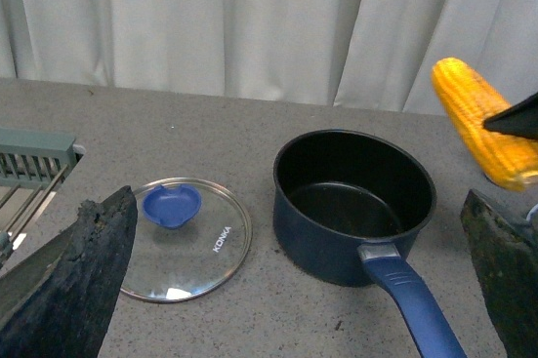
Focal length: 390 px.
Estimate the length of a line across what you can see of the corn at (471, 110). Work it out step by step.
Physical size ≈ 13.3 cm
Endpoints: (433, 67), (536, 182)
Size in pixels = √((536 − 433)² + (182 − 67)²) = 154 px
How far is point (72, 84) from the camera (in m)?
0.727
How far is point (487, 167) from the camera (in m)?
0.304
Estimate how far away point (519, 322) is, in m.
0.079
